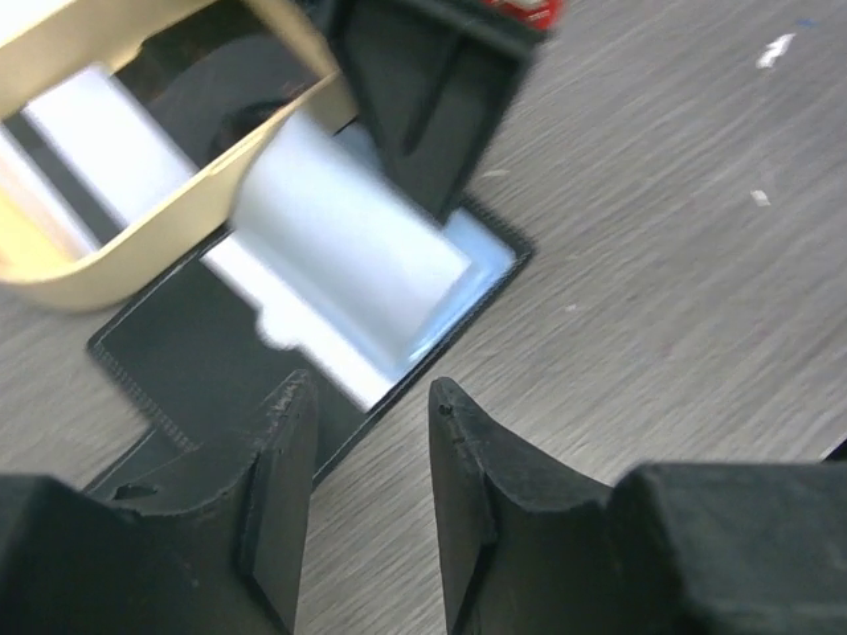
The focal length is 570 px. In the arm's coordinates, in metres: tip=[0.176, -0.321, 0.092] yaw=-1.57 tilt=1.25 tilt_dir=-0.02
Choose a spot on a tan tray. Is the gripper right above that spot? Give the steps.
Tan tray: at (97, 29)
Going straight down, the gripper lands at: (361, 436)
Error right in the picture: about -0.116 m
Error up in the picture: about 0.167 m
Picture right, in the arm's axes = (cos(yaw), sin(yaw)) = (cos(-1.57), sin(-1.57)) = (0.001, -1.000)
Picture up, in the arm's axes = (-sin(yaw), cos(yaw)) = (1.000, 0.001)
Move = error right * picture right + error up * picture up = -0.116 * (0.001, -1.000) + 0.167 * (1.000, 0.001) = (0.167, 0.116) m
Target = tip + move = (0.176, -0.321) + (0.167, 0.116) = (0.343, -0.205) m
Distance to move = sqrt(0.167^2 + 0.116^2) = 0.203 m
Lined up (within 0.02 m)? 0.203 >= 0.02, so no
